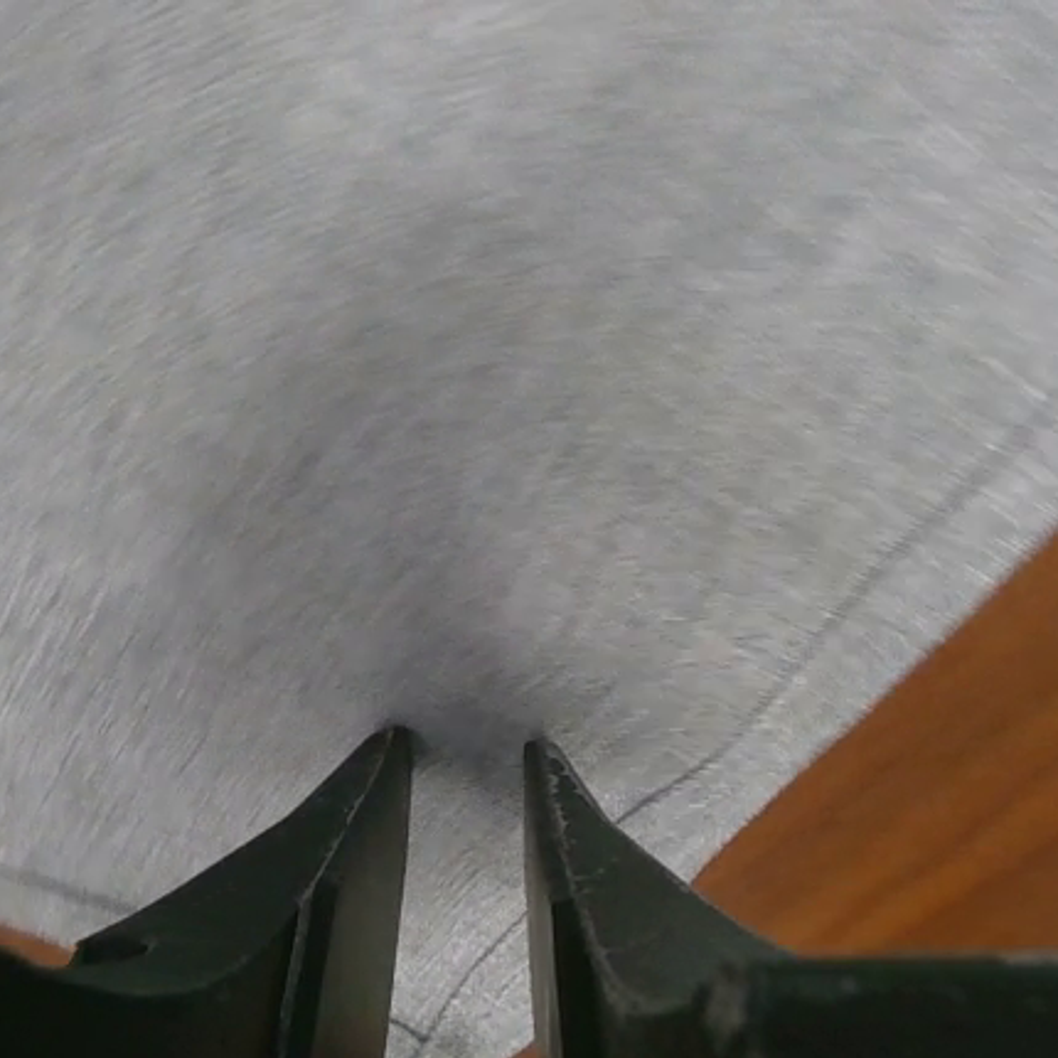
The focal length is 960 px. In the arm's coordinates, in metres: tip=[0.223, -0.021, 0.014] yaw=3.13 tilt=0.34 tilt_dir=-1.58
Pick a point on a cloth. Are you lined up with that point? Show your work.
Cloth: pixel (456, 370)
Where the gripper would land: (466, 736)
Error right in the picture: about -0.001 m
Error up in the picture: about 0.059 m
Picture right, in the arm's axes = (cos(yaw), sin(yaw)) = (cos(3.13), sin(3.13)) = (-1.000, 0.012)
Picture up, in the arm's axes = (-sin(yaw), cos(yaw)) = (-0.012, -1.000)
Move = error right * picture right + error up * picture up = -0.001 * (-1.000, 0.012) + 0.059 * (-0.012, -1.000) = (0.000, -0.059) m
New position = tip + move = (0.223, -0.021) + (0.000, -0.059) = (0.223, -0.080) m
Distance to move = sqrt(0.000^2 + (-0.059)^2) = 0.059 m
Lined up (within 0.02 m)? 0.059 >= 0.02, so no
